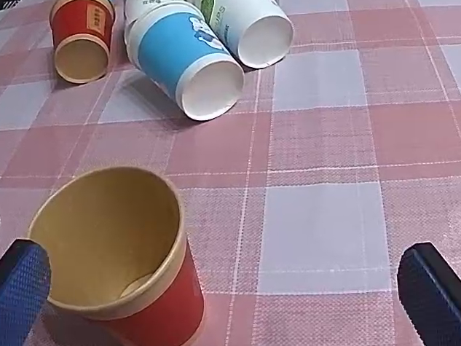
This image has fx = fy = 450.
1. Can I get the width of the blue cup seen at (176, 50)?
2.3 inches
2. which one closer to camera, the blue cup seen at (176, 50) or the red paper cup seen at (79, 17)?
the blue cup
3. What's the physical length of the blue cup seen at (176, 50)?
4.0 inches
